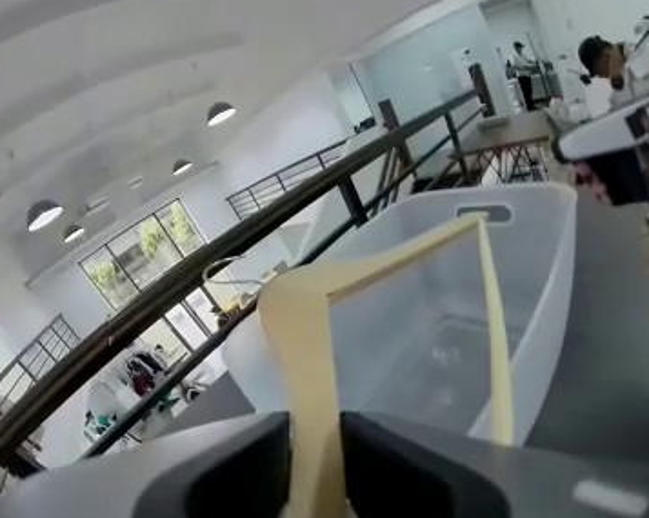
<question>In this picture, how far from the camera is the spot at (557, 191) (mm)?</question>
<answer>about 261 mm</answer>
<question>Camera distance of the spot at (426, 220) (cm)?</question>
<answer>about 40.6 cm</answer>
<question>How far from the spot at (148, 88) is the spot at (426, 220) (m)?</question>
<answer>about 5.704 m</answer>
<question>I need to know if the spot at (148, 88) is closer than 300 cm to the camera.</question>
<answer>no</answer>
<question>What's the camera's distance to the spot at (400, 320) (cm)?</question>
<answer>about 42.5 cm</answer>
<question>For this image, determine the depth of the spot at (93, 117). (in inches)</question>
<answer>about 141.1 in</answer>
